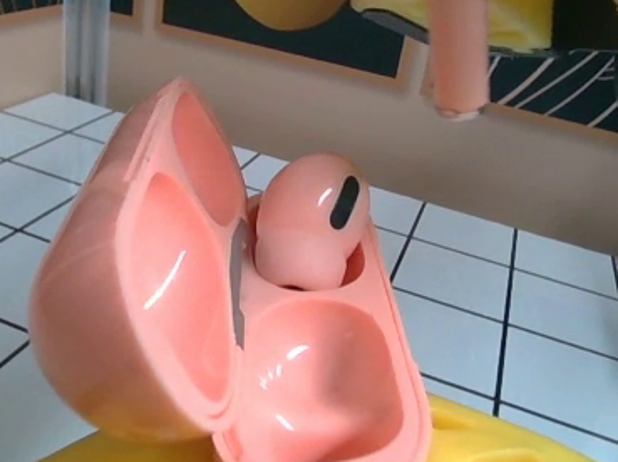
1. Depth of the charging case at pixel (263, 350) from the viewer? Answer in a sentence.
The charging case at pixel (263, 350) sits 8.6 cm from the camera.
2. How far into the scene is the point at (109, 297), counting from the camera? Answer in a sentence.
The distance from the camera to the point at (109, 297) is 6.4 cm.
3. Depth of the seated earbud at pixel (305, 221) from the viewer? Answer in a sentence.
From the viewpoint of this photo, the seated earbud at pixel (305, 221) is 9.7 cm away.
